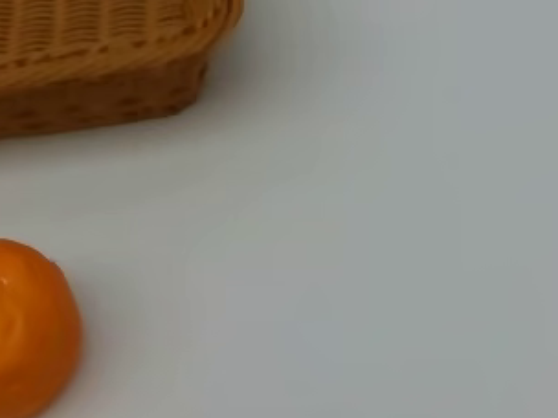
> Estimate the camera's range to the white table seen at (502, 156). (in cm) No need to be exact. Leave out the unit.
52
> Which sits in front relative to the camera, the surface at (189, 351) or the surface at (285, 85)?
surface at (189, 351)
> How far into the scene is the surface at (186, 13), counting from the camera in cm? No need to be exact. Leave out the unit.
60
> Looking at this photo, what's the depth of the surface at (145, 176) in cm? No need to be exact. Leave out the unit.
53
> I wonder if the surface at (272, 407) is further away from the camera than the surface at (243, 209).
No.
